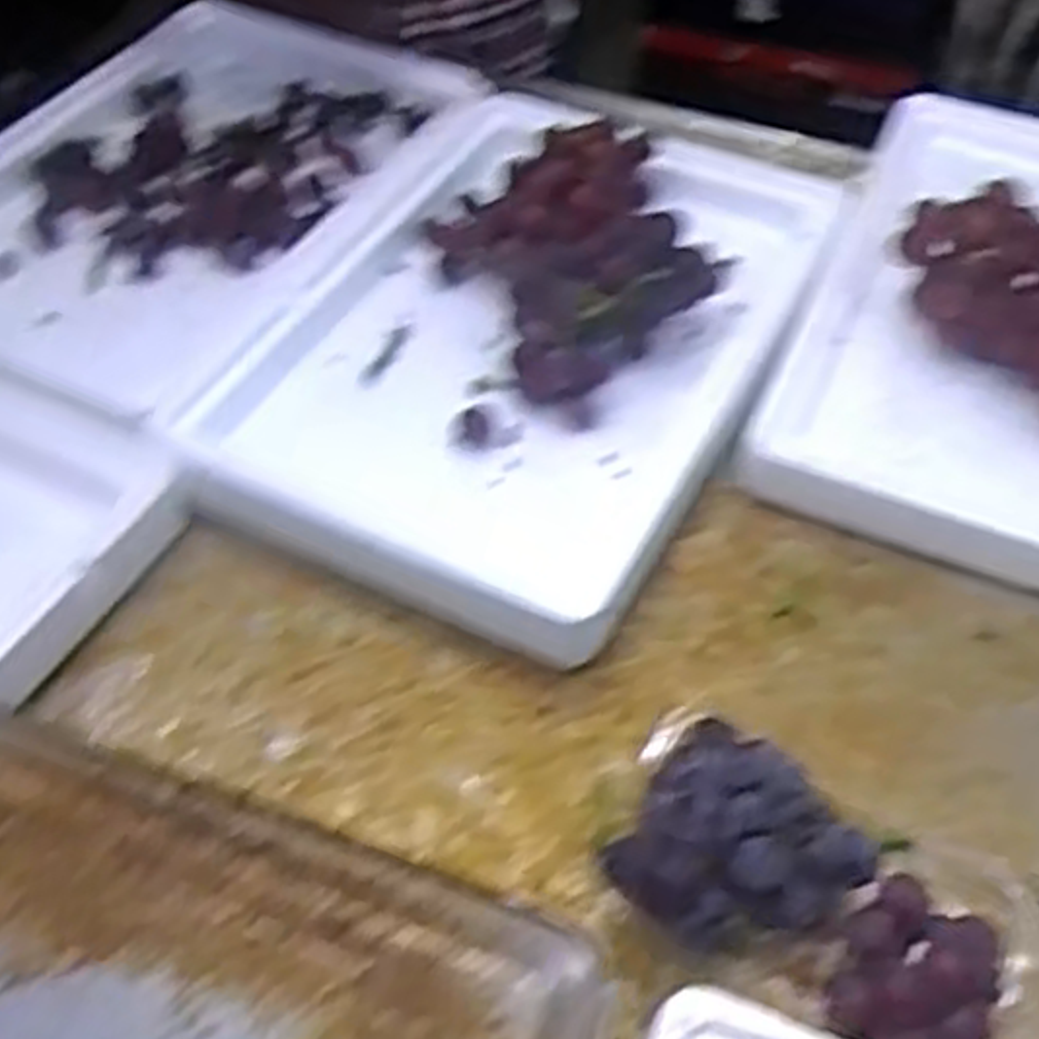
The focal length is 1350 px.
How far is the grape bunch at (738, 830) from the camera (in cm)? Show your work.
Edge pixels: (647, 748), (831, 923)
Actual span ≈ 11.4 cm
Apparent span = √((831 − 647)² + (923 − 748)²) = 254 px
Depth = focal length × actual span ÷ apparent span = 1350 × 11.4 ÷ 254 = 60.6 cm
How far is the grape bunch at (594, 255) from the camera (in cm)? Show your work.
Edge pixels: (448, 285), (642, 134)
Actual span ≈ 16.7 cm
Apparent span = √((642 − 448)² + (285 − 134)²) = 246 px
Depth = focal length × actual span ÷ apparent span = 1350 × 16.7 ÷ 246 = 91.6 cm
